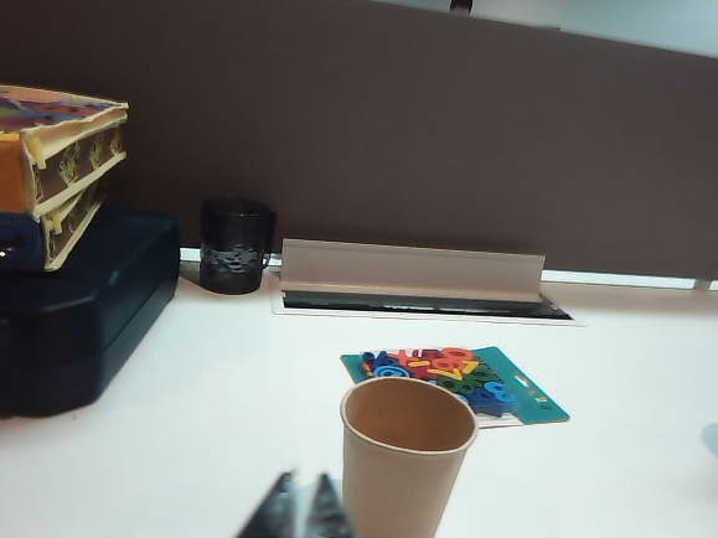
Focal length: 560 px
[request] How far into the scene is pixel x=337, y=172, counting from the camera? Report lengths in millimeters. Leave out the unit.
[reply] 720
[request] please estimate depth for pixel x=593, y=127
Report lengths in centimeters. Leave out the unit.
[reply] 76.5
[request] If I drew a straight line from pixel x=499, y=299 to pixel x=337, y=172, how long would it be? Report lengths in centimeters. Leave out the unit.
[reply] 27.8
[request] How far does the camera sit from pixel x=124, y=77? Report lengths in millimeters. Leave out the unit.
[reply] 631
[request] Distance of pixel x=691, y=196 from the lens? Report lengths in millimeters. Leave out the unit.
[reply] 840
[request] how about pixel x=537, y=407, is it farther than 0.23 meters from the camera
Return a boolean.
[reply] True
